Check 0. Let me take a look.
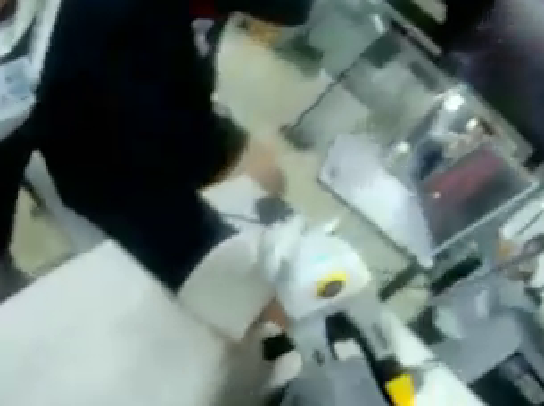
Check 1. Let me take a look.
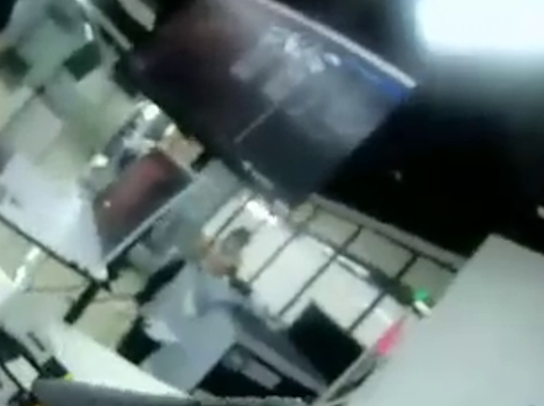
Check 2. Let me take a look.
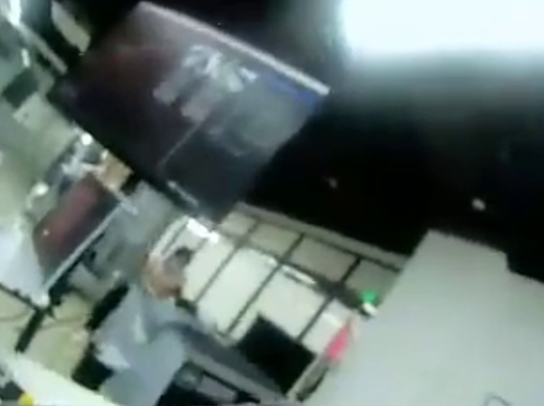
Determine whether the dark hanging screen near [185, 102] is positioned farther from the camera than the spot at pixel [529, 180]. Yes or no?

no

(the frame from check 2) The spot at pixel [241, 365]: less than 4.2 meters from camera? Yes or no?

yes

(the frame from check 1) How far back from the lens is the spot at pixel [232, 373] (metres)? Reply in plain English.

The camera is 2.253 meters from the spot at pixel [232, 373].

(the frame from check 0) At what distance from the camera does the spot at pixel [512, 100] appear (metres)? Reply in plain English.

The camera is 0.622 meters from the spot at pixel [512, 100].

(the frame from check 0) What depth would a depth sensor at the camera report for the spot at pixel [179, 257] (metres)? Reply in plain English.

Roughly 0.393 meters.

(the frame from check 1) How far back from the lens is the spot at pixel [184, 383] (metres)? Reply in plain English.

Depth: 2.200 meters.

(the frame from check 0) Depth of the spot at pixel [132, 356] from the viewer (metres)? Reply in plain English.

Close to 0.312 meters.

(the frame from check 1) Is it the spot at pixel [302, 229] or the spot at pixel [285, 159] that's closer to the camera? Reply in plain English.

That's the spot at pixel [285, 159].

